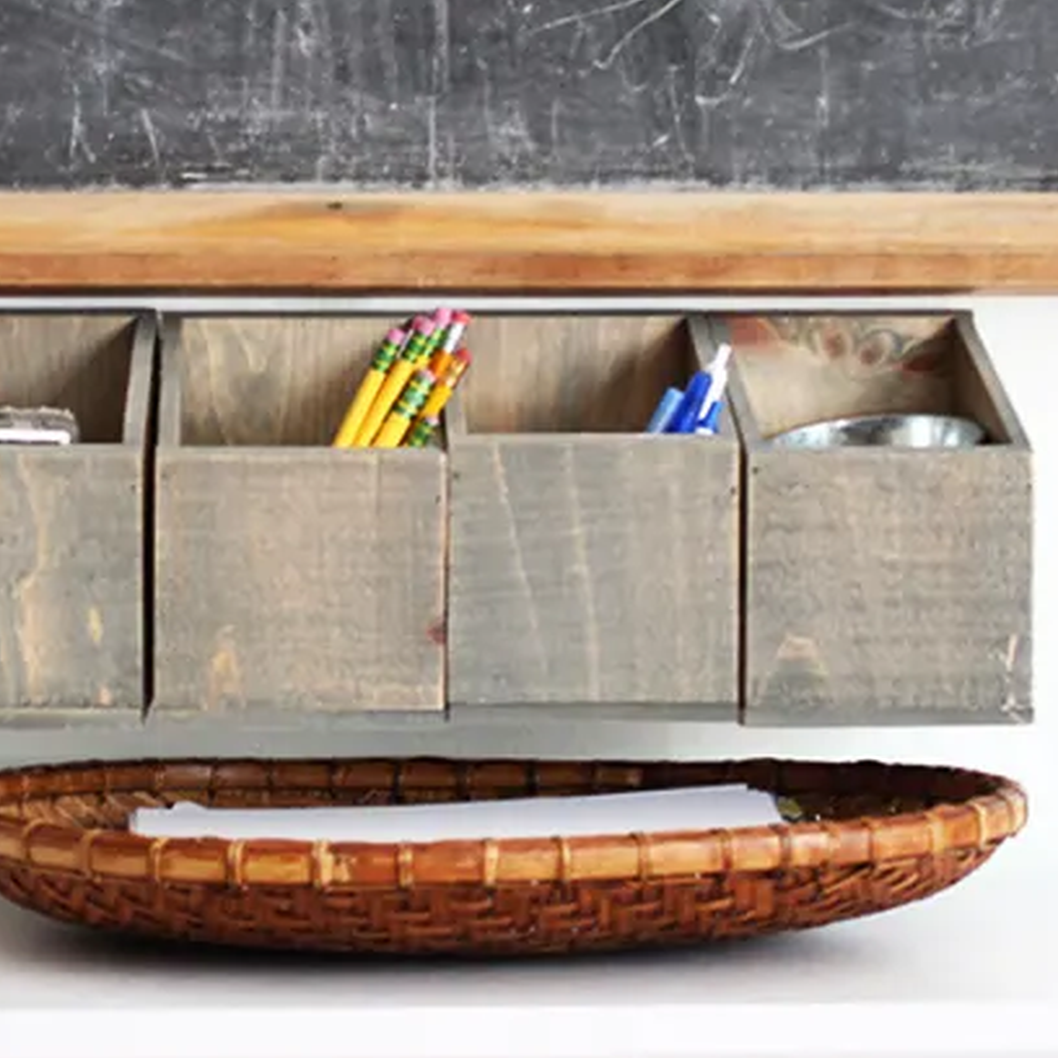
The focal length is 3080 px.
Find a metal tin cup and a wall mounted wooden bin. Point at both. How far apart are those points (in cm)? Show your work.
Metal tin cup: at (885, 431), depth ≈ 141.3 cm
Wall mounted wooden bin: at (6, 525), depth ≈ 135.0 cm
Offset across the image ≈ 40.1 cm
Depth offset = 141.3 − 135.0 = 6.3 cm
Straight-line distance = √(offset across the image² + depth offset²) = √(40.1² + 6.3²) = 40.6 cm
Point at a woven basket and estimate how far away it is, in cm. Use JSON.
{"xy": [470, 877], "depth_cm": 119.4}
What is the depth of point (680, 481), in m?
1.351
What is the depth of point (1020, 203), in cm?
145.4
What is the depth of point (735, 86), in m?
1.457
